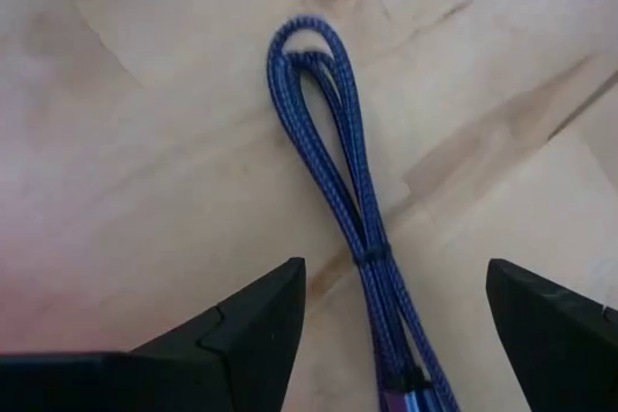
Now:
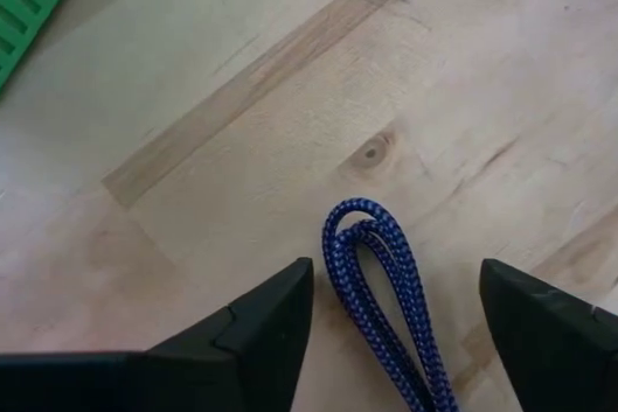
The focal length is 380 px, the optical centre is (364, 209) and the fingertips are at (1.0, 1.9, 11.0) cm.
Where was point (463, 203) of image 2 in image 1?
[418, 49]
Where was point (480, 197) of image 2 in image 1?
[435, 47]
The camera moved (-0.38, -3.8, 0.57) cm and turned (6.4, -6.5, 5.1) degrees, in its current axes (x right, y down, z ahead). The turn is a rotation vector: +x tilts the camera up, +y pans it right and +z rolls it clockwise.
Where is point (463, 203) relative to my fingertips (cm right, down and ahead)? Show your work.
Match in image 1: (418, 49)
Lens distortion: small
Without the rotation = (418, 49) rotated by (-6.4, 6.5, -5.1) degrees = (447, 88)
Disparity in y = 88 − 203 = -115 px
Pixels from centre = 88 − 209 = -121 px
Depth = (focal length × move down − pixels from centre × move ahead) ÷ disparity = (380 × (-3.8) − (-121) × 0.57) ÷ (-115) = (-1444 − (-68.97)) ÷ (-115) = -1375.03 ÷ (-115) = 12.0 cm
Right of the camera = (x − centre x) × depth ÷ focal length = (463 − 364) × 12.0 ÷ 380 = 3.1 cm
Down from the camera = (y − centre y) × depth ÷ focal length = (203 − 209) × 12.0 ÷ 380 = -0.2 cm
From the fingertips = (right, down, depth) − fingertips = (3.1, -0.2, 12.0) − (1.0, 1.9, 11.0) = (2.1, -2.1, 1.0) cm
Is that point where the fingertips would close? no
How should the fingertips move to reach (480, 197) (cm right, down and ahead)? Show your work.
Match in image 1: (435, 47)
Lens distortion: small
Without the rotation = (435, 47) rotated by (-6.4, 6.5, -5.1) degrees = (464, 84)
Disparity in y = 84 − 197 = -113 px
Pixels from centre = 84 − 209 = -125 px
Depth = (focal length × move down − pixels from centre × move ahead) ÷ disparity = (380 × (-3.8) − (-125) × 0.57) ÷ (-113) = (-1444 − (-71.25)) ÷ (-113) = -1372.75 ÷ (-113) = 12.1 cm
Right of the camera = (x − centre x) × depth ÷ focal length = (480 − 364) × 12.1 ÷ 380 = 3.7 cm
Down from the camera = (y − centre y) × depth ÷ focal length = (197 − 209) × 12.1 ÷ 380 = -0.4 cm
From the fingertips = (right, down, depth) − fingertips = (3.7, -0.4, 12.1) − (1.0, 1.9, 11.0) = (2.7, -2.3, 1.1) cm
Is that point where the fingertips would close? no
